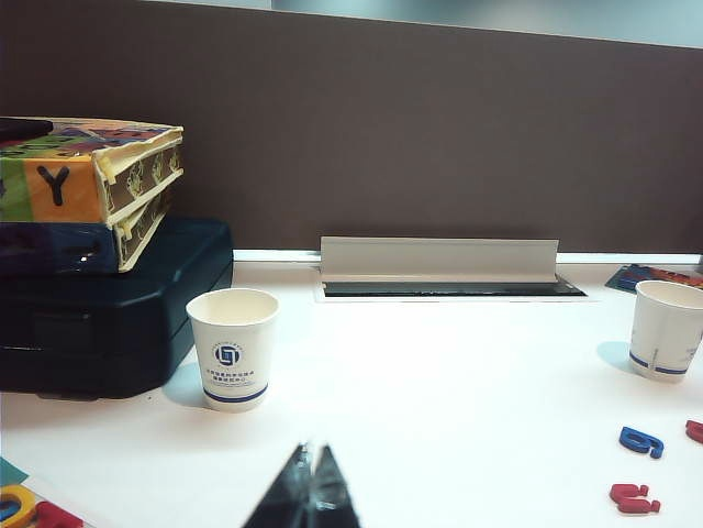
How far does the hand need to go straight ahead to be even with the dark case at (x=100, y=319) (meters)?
About 0.261 m.

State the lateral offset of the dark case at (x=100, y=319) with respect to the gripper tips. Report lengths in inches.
7.9 in to the left or so.

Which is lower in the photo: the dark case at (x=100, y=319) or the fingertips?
The fingertips are lower in the photo.

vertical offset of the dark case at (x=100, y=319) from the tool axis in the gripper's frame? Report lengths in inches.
It's 6.0 in down.

